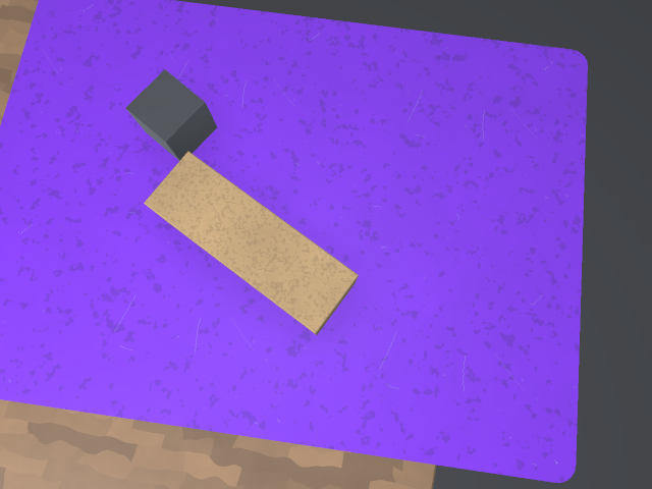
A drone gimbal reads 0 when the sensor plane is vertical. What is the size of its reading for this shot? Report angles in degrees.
78 degrees
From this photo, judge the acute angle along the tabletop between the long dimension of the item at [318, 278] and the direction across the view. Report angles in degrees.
37 degrees
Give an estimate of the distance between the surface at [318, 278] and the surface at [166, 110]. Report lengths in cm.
21.3 centimeters
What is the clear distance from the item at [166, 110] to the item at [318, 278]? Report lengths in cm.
2.5 centimeters
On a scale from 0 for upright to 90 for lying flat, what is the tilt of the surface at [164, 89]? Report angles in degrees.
90 degrees
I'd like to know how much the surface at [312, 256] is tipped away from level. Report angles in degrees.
0 degrees
